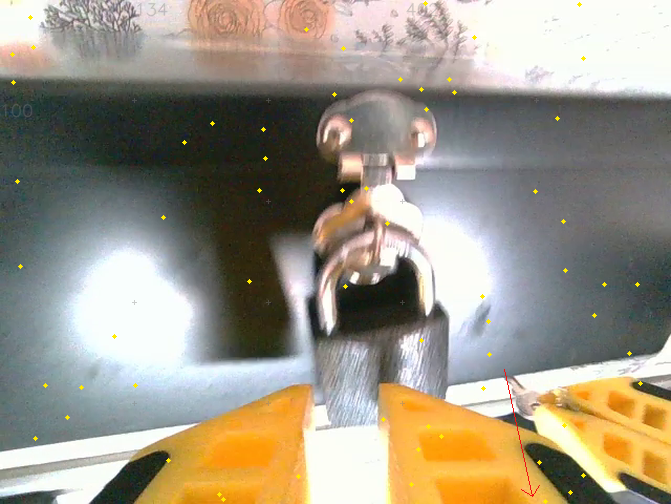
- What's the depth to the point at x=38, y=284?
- 257 millimetres
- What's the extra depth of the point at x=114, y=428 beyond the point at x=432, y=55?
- 68 millimetres
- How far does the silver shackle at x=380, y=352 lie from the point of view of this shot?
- 226 millimetres
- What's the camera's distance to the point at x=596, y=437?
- 165 millimetres
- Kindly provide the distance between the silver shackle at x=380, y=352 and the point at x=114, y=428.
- 233 millimetres
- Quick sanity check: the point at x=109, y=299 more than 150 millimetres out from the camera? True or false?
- True
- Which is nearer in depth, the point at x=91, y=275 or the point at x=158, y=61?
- The point at x=158, y=61
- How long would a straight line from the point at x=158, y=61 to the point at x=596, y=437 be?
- 276 millimetres
